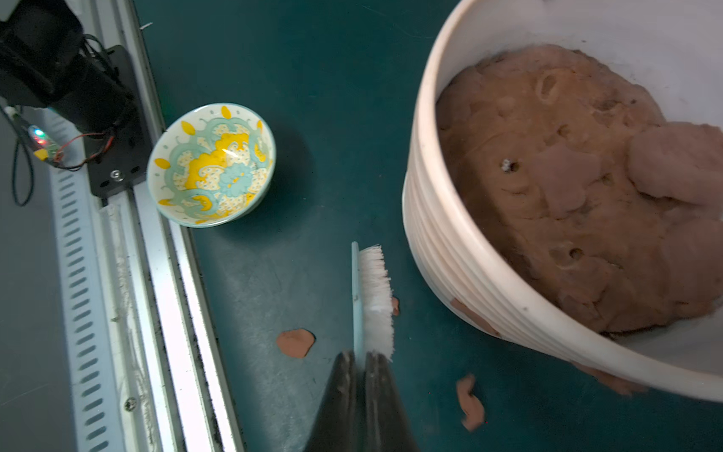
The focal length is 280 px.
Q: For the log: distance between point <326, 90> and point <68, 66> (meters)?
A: 0.254 meters
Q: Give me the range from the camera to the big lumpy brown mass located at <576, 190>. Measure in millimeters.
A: 171 millimeters
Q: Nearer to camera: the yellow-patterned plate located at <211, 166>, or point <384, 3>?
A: the yellow-patterned plate located at <211, 166>
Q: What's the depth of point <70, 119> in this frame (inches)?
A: 11.5 inches
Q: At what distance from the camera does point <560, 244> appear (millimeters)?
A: 170 millimeters
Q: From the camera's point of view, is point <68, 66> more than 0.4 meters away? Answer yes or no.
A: no
